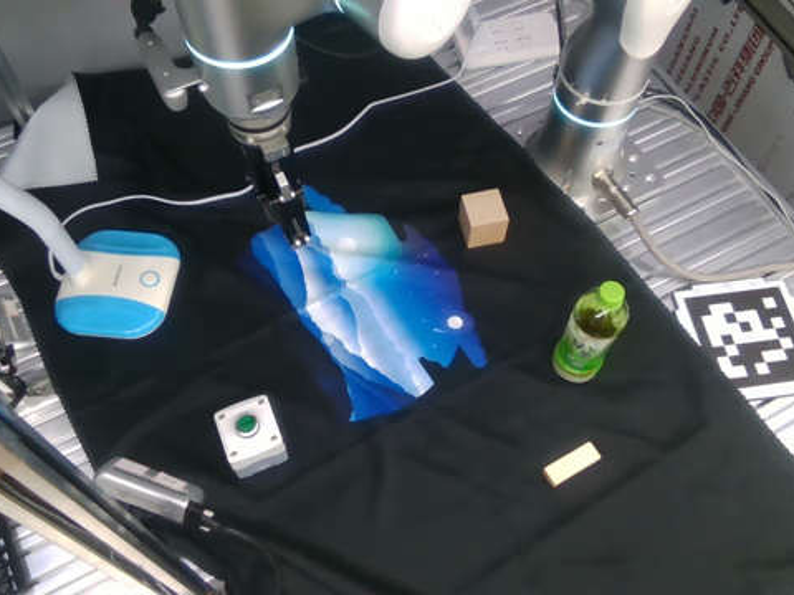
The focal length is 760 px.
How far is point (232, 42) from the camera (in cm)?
66.7
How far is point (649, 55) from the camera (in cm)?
98.8
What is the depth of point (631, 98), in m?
1.052
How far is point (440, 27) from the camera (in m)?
0.658
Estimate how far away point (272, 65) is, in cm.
71.1
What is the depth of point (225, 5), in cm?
63.3
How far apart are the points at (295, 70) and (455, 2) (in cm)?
18.5
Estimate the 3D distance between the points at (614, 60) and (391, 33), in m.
0.453
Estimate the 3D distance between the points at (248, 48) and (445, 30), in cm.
17.5
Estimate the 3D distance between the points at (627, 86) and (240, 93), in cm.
55.4
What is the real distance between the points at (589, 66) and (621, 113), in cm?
9.8
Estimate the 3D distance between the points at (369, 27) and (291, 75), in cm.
12.2
